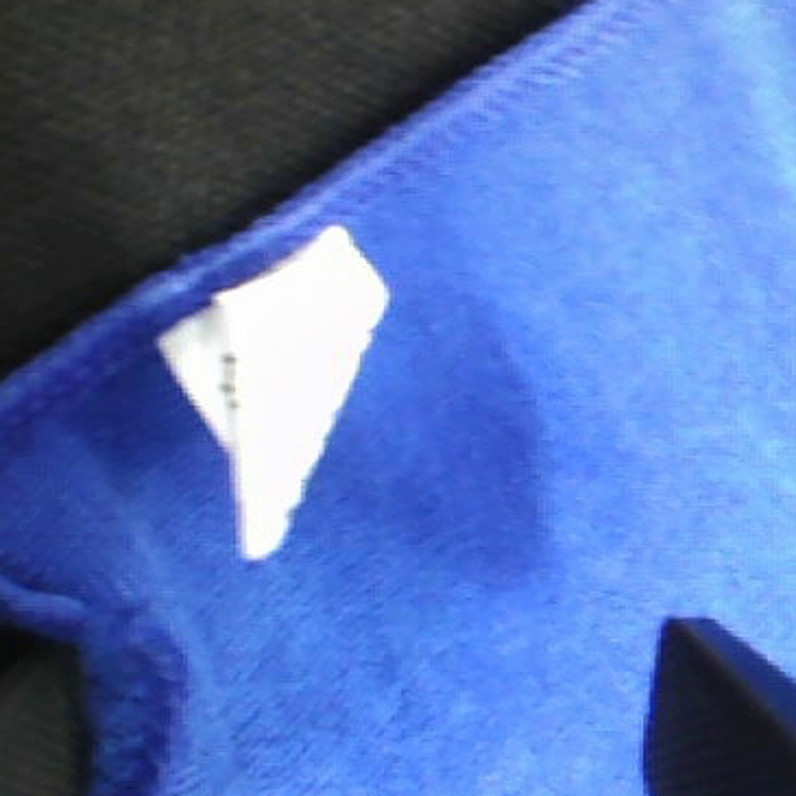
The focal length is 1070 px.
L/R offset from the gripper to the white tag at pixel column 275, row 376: left: 10mm
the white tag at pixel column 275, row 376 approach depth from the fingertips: 15mm
